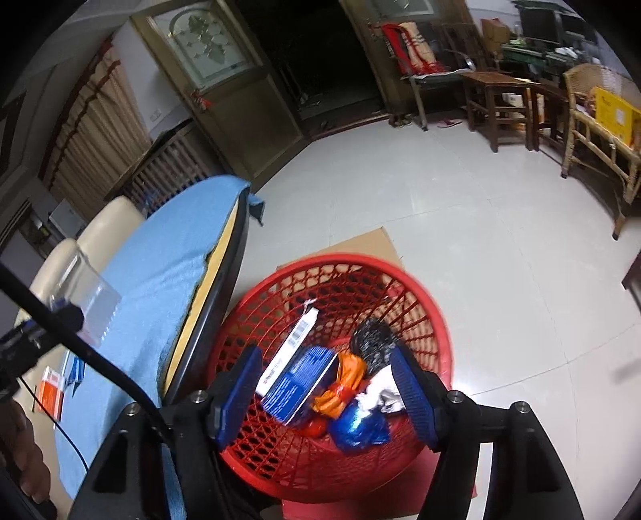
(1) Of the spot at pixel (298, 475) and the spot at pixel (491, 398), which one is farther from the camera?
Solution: The spot at pixel (491, 398)
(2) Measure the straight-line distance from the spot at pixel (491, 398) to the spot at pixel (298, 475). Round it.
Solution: 62 centimeters
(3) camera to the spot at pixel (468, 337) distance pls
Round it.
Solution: 65 centimeters
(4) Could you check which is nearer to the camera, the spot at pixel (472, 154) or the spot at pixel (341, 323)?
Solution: The spot at pixel (341, 323)
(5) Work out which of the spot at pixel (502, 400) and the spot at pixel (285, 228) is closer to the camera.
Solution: The spot at pixel (502, 400)
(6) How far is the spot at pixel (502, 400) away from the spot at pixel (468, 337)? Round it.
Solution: 23 centimeters
